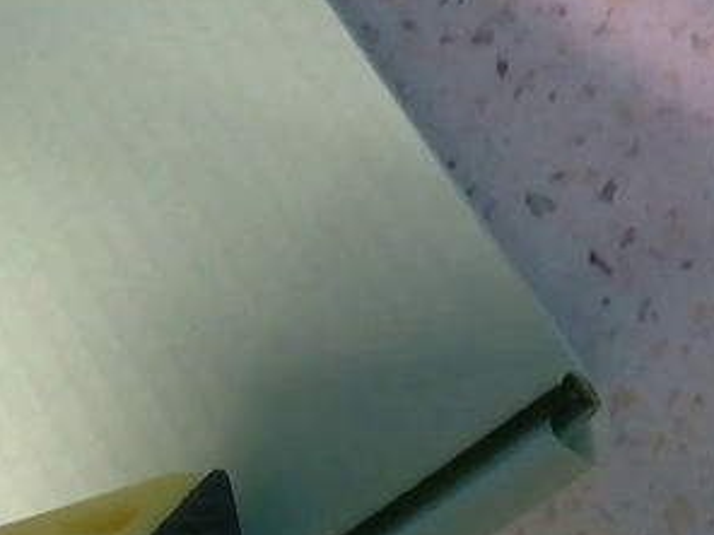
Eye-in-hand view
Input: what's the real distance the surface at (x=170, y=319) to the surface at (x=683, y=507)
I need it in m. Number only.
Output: 0.074
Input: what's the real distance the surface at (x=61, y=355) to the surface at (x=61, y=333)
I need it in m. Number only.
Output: 0.002
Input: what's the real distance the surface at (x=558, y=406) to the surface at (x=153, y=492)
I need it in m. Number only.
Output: 0.042
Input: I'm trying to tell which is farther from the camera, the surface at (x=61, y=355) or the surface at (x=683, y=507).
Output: surface at (x=683, y=507)
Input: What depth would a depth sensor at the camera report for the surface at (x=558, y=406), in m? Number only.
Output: 0.103
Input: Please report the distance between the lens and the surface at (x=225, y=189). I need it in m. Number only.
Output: 0.104
